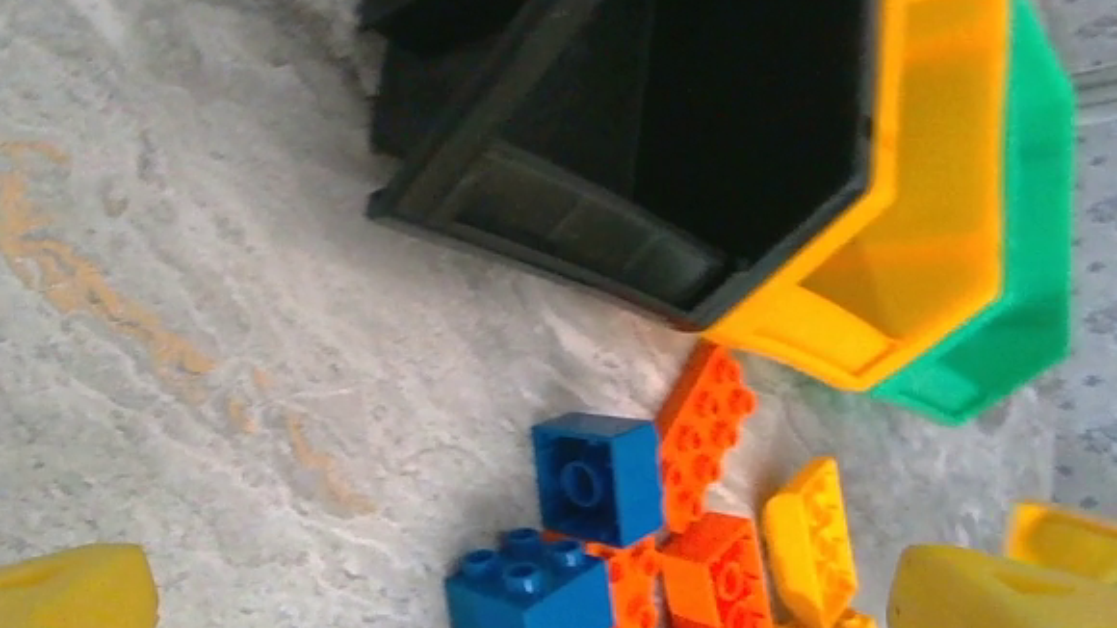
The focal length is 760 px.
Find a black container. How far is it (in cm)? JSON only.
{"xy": [626, 24], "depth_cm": 25.7}
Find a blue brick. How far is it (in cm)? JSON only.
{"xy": [528, 600], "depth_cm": 18.3}
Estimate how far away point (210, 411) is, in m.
0.161
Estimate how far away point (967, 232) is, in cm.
29.1
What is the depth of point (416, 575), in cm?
19.6
